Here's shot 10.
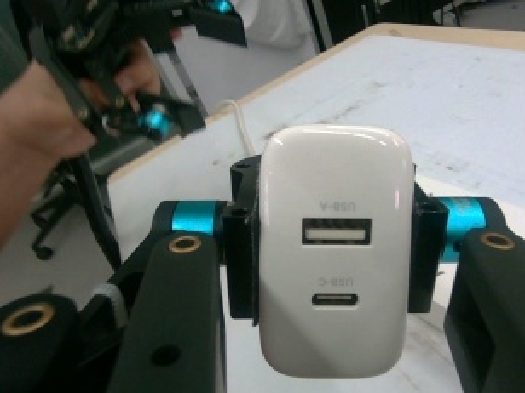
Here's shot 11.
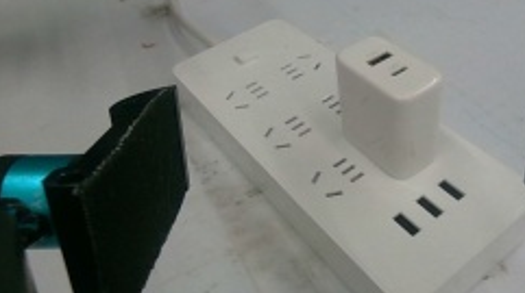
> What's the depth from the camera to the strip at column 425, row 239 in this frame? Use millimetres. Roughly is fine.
195
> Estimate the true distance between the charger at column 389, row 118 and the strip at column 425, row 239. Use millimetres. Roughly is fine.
53
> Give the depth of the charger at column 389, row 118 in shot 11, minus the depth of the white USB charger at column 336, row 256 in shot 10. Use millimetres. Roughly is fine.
124
